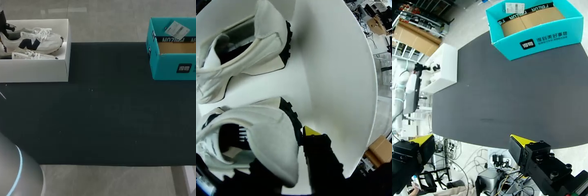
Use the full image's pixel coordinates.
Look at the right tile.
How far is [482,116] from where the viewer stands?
54.3 cm

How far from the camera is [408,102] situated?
160.8 centimetres

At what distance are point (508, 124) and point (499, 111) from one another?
0.247 ft

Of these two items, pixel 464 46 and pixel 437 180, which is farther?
pixel 437 180

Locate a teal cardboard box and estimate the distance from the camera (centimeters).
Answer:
[536,23], 41.2 centimeters

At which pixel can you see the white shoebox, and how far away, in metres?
(444, 67), 0.637 metres

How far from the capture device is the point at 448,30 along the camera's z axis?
287.9cm

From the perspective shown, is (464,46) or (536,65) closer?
(536,65)

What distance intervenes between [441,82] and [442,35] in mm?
3391

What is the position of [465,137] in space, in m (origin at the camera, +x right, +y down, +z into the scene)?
(-0.144, 0.237, 0.589)

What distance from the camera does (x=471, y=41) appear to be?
27.28 inches

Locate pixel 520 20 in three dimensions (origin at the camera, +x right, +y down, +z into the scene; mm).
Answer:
(194, -437, 465)

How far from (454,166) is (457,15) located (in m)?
4.508

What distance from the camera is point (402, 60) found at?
57.3cm

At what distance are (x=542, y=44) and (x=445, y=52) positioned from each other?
62.8 centimetres

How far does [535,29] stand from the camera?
281mm

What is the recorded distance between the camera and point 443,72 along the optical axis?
0.623 metres

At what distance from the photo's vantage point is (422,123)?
2.855 meters

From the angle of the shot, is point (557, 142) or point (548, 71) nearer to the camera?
point (557, 142)
